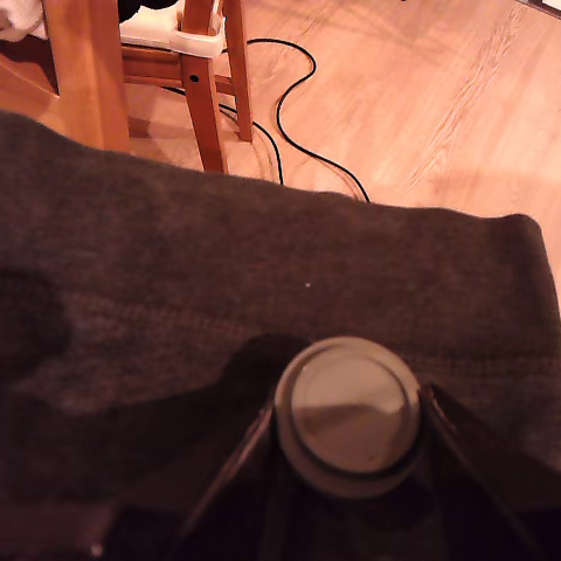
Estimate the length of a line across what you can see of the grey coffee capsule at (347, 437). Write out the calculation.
Actual size ~ 3.5 cm
Edges: (347, 337), (347, 498)
Size in the image = 498 - 337 = 161 px
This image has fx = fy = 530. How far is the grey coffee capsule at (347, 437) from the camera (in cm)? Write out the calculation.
Depth = focal length * actual size / size in the image = 530 * 3.5 / 161 = 11.5 cm
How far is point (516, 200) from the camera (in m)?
1.228
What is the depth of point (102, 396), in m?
0.145
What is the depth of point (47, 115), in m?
0.365
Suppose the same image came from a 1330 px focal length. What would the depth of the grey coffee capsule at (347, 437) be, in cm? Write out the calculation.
Depth = focal length * actual size / size in the image = 1330 * 3.5 / 161 = 28.9 cm
